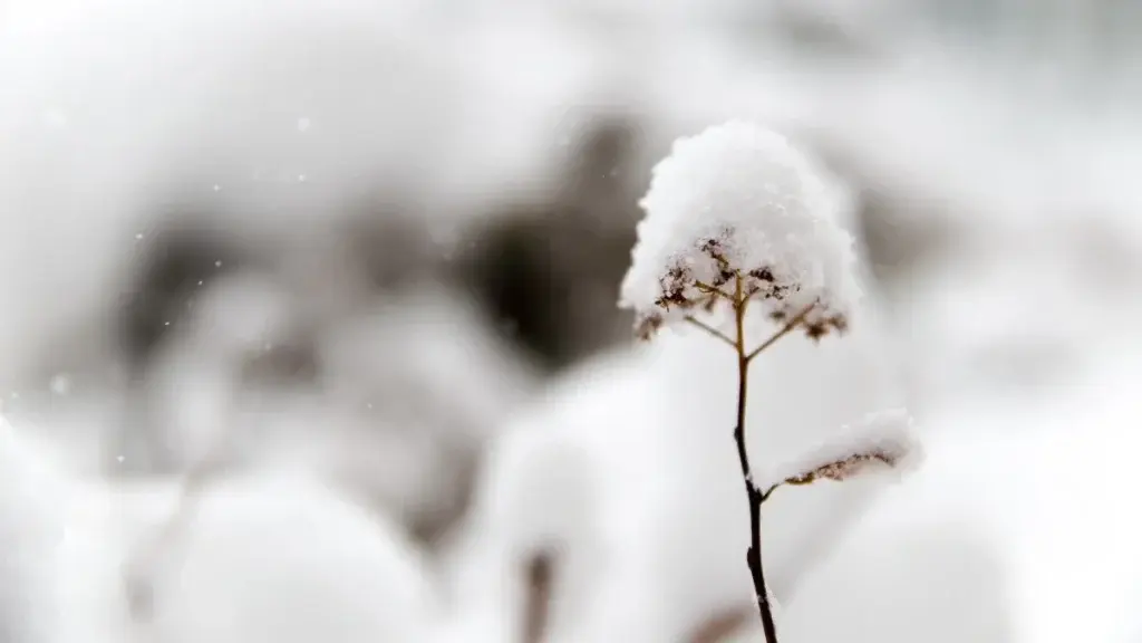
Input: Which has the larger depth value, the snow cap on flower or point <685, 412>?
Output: point <685, 412>
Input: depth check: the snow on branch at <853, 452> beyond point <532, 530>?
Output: nope
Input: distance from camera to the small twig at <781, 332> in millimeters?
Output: 314
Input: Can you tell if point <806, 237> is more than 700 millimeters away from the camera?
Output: nope
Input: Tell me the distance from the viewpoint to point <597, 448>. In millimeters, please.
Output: 431
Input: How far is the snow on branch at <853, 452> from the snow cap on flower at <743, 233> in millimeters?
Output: 52
